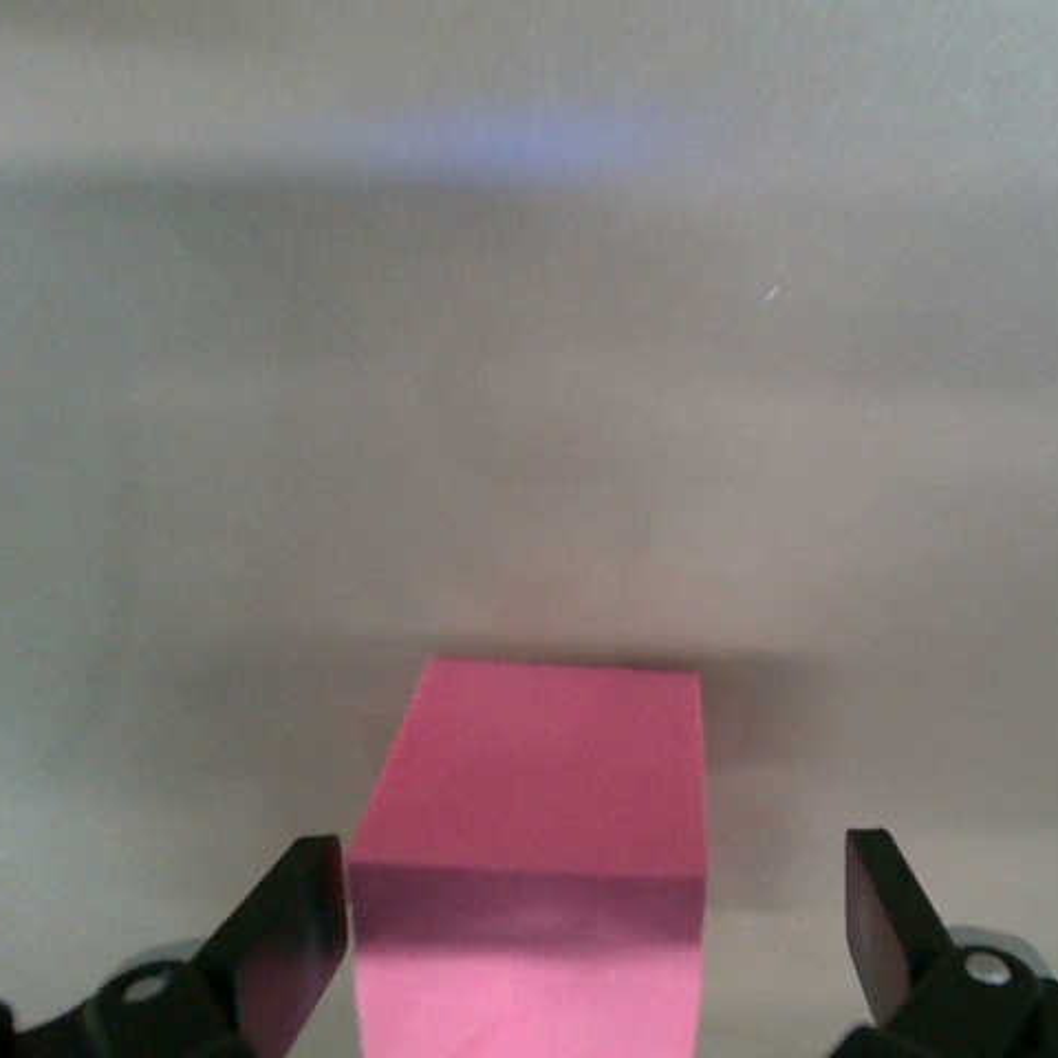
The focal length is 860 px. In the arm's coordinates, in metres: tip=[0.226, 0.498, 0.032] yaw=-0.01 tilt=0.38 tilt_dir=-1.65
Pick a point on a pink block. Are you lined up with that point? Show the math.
Pink block: at (525, 865)
Spot straight below the gripper: (599, 842)
Error right in the picture ≈ -0.008 m
Error up in the picture ≈ 0.023 m (measured parallel to the ground, though from here the point appears below the landing spot)
Picture right, in the arm's axes = (cos(yaw), sin(yaw)) = (cos(-0.01), sin(-0.01)) = (1.000, -0.010)
Picture up, in the arm's axes = (-sin(yaw), cos(yaw)) = (0.010, 1.000)
Move = error right · picture right + error up · picture up = -0.008 · (1.000, -0.010) + 0.023 · (0.010, 1.000) = (-0.008, 0.023) m
Goal = tip + move = (0.226, 0.498) + (-0.008, 0.023) = (0.218, 0.521) m
Length of the move = √((-0.008)² + 0.023²) = 0.024 m
Lined up (within 0.02 m)? 0.024 ≥ 0.02, so no
